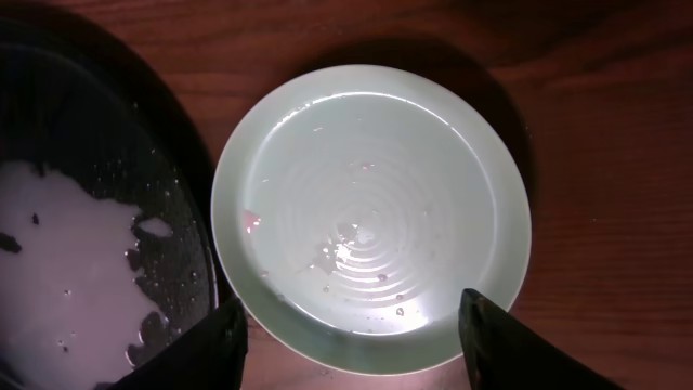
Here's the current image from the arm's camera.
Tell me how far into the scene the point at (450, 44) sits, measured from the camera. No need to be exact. 20 centimeters.
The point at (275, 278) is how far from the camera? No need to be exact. 24 centimeters.
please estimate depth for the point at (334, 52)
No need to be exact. 21 centimeters.
